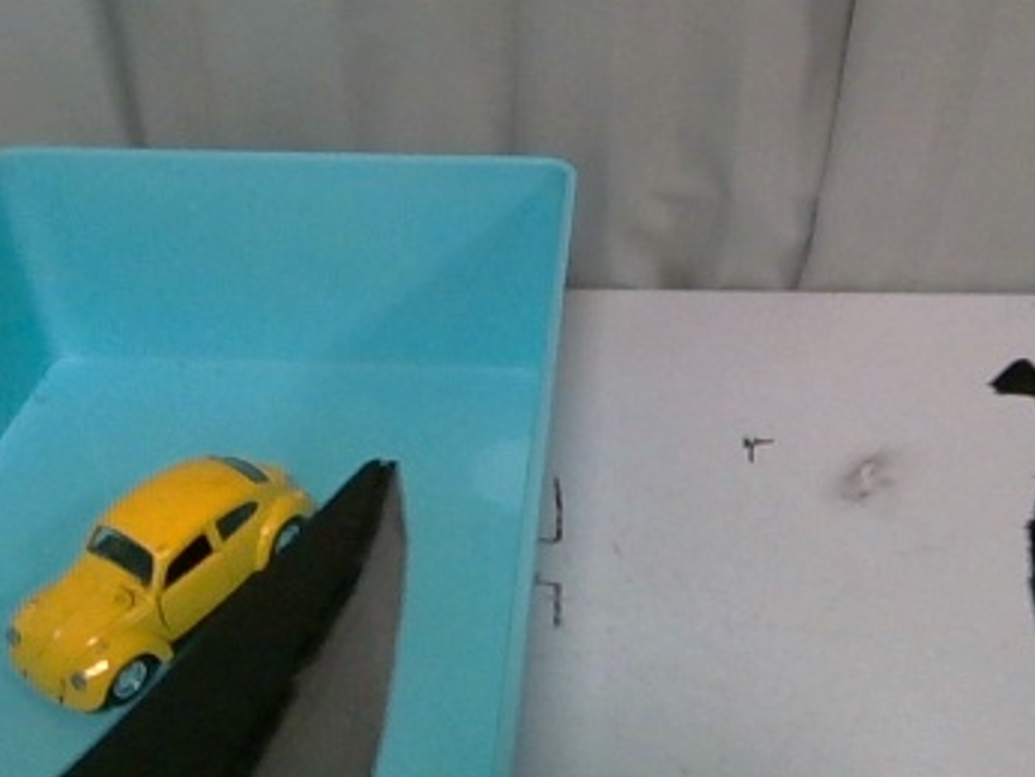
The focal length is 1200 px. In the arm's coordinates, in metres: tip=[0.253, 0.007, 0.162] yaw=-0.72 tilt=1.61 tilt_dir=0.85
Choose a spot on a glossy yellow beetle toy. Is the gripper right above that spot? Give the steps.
Glossy yellow beetle toy: at (154, 578)
Going straight down, the gripper lands: below the picture
Error right in the picture ≈ -0.138 m
Error up in the picture ≈ 0.198 m
Picture right, in the arm's axes = (cos(yaw), sin(yaw)) = (cos(-0.72), sin(-0.72)) = (0.752, -0.659)
Picture up, in the arm's axes = (-sin(yaw), cos(yaw)) = (0.659, 0.752)
Move = error right · picture right + error up · picture up = -0.138 · (0.752, -0.659) + 0.198 · (0.659, 0.752) = (0.027, 0.240) m
New position = tip + move = (0.253, 0.007) + (0.027, 0.240) = (0.280, 0.247) m
Distance to move = √(0.027² + 0.240²) = 0.242 m
Lined up (within 0.02 m)? 0.242 ≥ 0.02, so no
